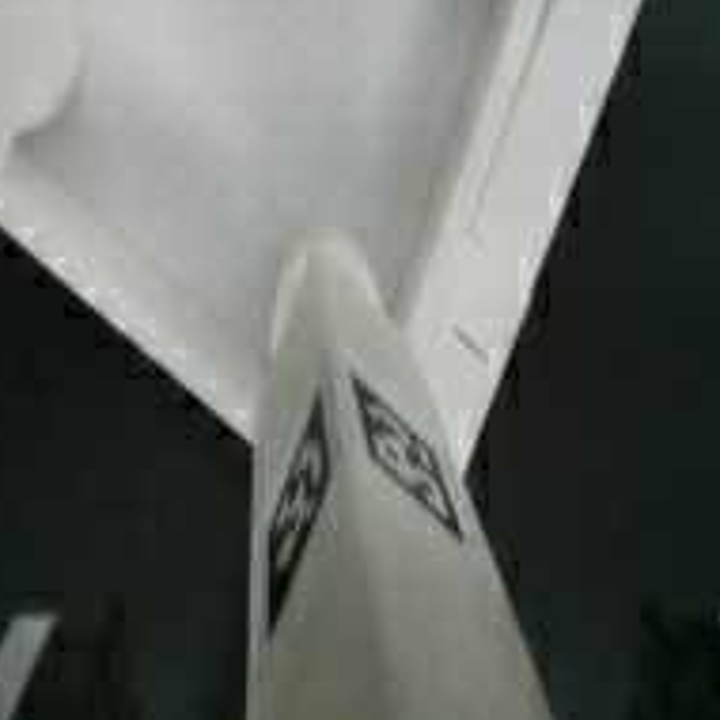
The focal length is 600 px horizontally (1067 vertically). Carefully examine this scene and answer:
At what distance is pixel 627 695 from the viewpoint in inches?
9.03

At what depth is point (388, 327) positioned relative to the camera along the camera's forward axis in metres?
0.151

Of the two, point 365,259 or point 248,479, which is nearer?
point 365,259

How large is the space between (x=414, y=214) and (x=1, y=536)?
0.500 ft

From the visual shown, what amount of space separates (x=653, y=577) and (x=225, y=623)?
0.509 ft

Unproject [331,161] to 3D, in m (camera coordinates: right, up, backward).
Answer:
(-0.009, 0.036, -0.190)

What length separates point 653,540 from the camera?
0.722 feet

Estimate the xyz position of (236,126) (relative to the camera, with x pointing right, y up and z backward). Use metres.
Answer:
(-0.039, 0.041, -0.186)

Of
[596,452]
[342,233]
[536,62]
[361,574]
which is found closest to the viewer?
[361,574]

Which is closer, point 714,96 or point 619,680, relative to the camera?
point 714,96

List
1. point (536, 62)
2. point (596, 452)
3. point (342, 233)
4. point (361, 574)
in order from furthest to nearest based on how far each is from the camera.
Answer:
point (596, 452) → point (342, 233) → point (536, 62) → point (361, 574)

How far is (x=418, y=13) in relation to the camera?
0.185 m

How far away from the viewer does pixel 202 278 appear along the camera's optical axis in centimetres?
19.2

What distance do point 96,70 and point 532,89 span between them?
12.9 centimetres

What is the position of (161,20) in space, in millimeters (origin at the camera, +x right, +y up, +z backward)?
(-61, 58, -180)

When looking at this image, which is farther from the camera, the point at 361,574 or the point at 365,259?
the point at 365,259

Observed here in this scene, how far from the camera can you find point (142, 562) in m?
0.207

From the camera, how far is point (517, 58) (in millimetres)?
164

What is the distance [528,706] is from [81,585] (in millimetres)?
176

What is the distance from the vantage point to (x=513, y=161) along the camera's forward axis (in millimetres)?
168

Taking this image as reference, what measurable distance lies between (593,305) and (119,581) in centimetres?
17.1

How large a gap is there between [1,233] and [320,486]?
145 millimetres

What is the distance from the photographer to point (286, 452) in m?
0.120
